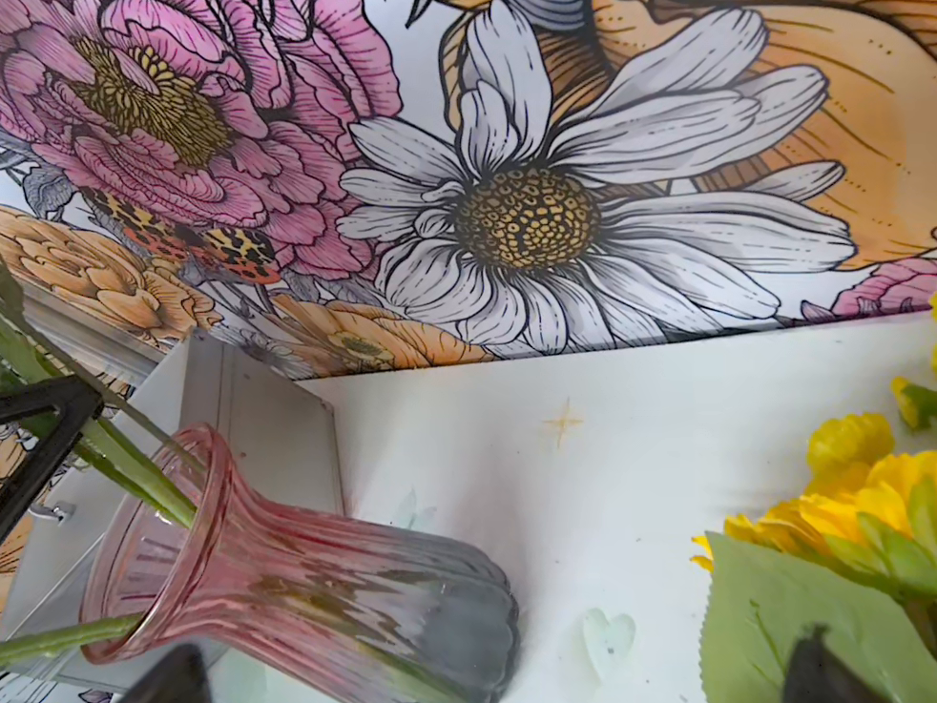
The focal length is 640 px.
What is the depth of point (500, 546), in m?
0.434
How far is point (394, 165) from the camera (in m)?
0.360
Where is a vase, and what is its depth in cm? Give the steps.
Position in the image: (379, 612)
Opposite edges: (107, 534), (517, 629)
Span in pixels = √((517 − 107)² + (629 − 534)²) = 421 px
Real span ≈ 22.6 cm
Depth = focal length × real span / span in pixels = 640 × 22.6 / 421 = 34.4 cm
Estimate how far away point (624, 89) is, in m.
0.274
